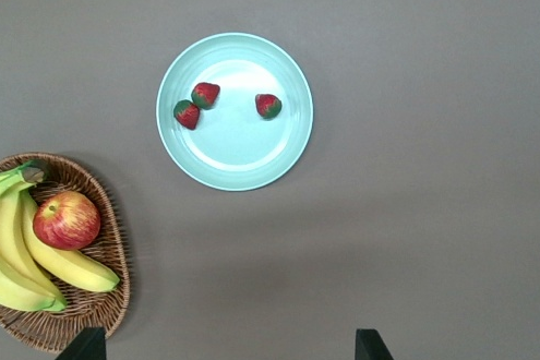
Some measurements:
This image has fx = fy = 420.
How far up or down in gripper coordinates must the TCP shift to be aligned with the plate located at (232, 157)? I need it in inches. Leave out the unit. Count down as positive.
-2.1
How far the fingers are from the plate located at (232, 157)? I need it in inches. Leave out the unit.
15.9
